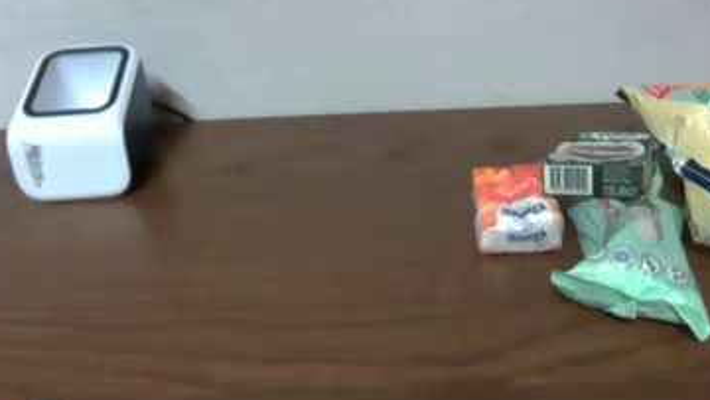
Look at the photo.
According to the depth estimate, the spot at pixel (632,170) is 38.0 cm from the camera.
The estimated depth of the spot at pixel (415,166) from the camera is 52.0 cm.
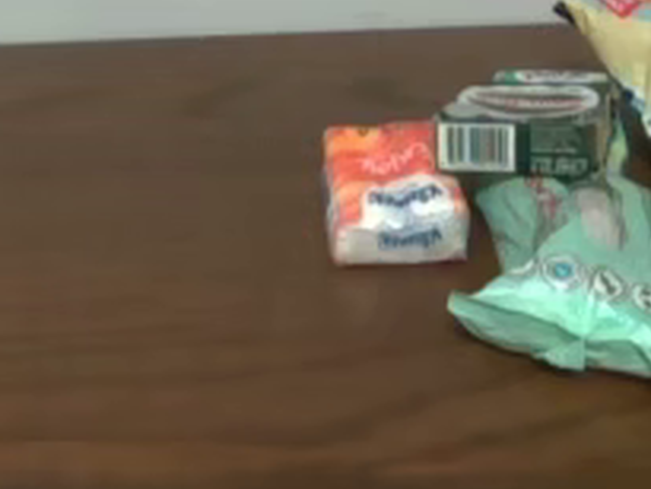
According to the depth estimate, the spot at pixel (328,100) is 54.2 cm from the camera.
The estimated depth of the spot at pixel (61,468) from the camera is 32.4 cm.
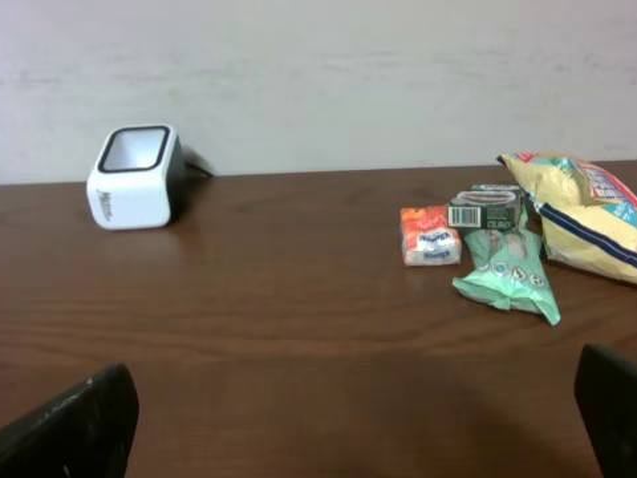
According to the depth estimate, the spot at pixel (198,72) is 54.4 cm from the camera.
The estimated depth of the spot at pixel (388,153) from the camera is 59.5 cm.
